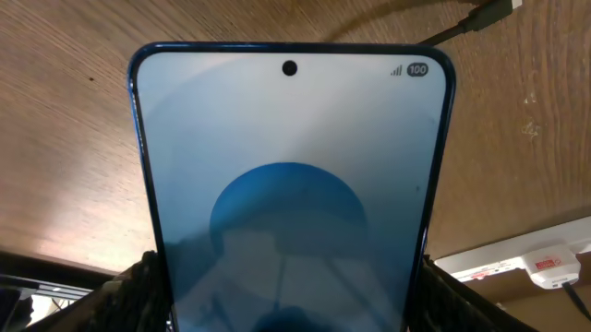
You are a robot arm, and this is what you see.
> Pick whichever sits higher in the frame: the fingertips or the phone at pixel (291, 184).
the phone at pixel (291, 184)
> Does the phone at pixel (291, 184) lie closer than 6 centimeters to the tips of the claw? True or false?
true
